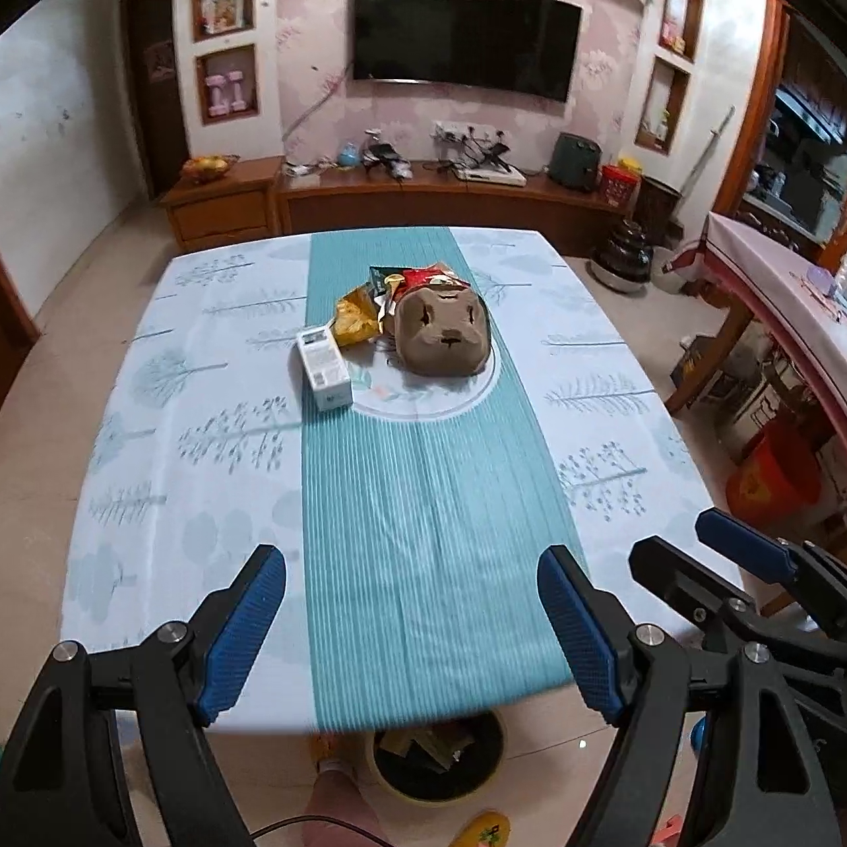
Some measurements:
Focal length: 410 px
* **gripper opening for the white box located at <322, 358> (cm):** 4
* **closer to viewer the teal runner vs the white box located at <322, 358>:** teal runner
